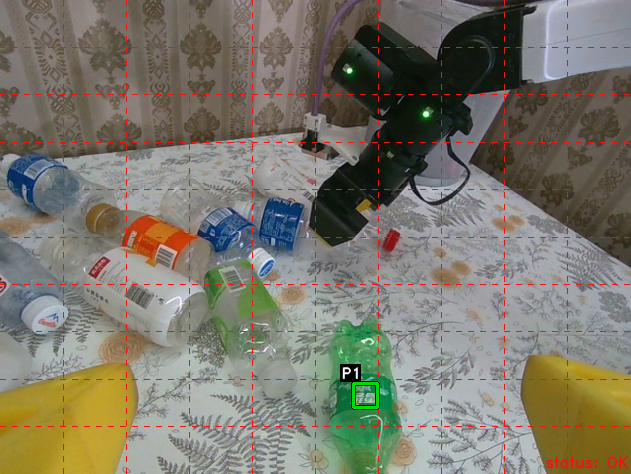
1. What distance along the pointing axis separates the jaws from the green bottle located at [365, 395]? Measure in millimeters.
Roughly 157 mm
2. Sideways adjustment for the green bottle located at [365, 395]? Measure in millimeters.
Right 36 mm
